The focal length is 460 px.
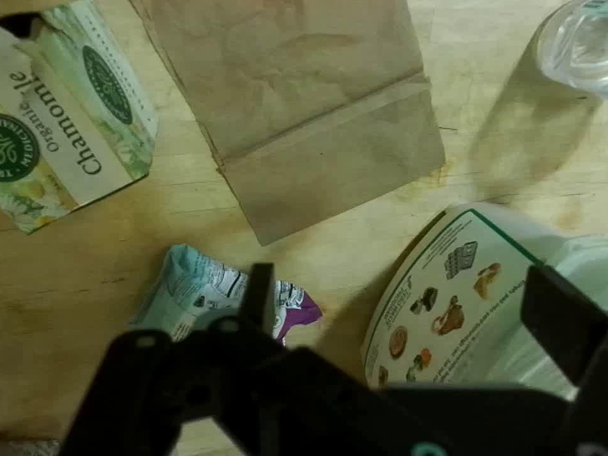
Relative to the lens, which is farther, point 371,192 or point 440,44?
point 371,192

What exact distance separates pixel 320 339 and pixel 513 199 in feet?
0.73

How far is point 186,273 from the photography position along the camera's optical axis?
34.7 cm

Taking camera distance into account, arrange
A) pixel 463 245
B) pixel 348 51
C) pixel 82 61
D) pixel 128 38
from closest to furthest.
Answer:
pixel 82 61 → pixel 128 38 → pixel 348 51 → pixel 463 245

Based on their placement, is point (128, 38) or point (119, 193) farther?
point (119, 193)

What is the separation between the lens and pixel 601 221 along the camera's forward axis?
17.98 inches

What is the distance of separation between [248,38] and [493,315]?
0.25 metres

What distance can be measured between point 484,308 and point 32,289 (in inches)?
13.21

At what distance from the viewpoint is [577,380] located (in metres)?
0.13

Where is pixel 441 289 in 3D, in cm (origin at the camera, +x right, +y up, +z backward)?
(10.6, -4.7, -35.6)

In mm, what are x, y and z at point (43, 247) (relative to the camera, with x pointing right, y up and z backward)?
(-194, -14, -349)

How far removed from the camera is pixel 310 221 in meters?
0.39

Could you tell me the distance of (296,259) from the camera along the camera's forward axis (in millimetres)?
403

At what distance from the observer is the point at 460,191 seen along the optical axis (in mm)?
406

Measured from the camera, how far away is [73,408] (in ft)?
1.38

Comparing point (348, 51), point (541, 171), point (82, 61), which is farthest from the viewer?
point (541, 171)

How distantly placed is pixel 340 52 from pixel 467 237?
6.71 inches

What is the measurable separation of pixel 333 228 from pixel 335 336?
0.12 metres

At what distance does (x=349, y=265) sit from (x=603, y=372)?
1.075 ft

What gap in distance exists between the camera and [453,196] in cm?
40.7

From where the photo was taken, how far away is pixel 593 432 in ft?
0.24

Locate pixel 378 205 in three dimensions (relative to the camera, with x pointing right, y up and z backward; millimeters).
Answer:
(63, 19, -395)
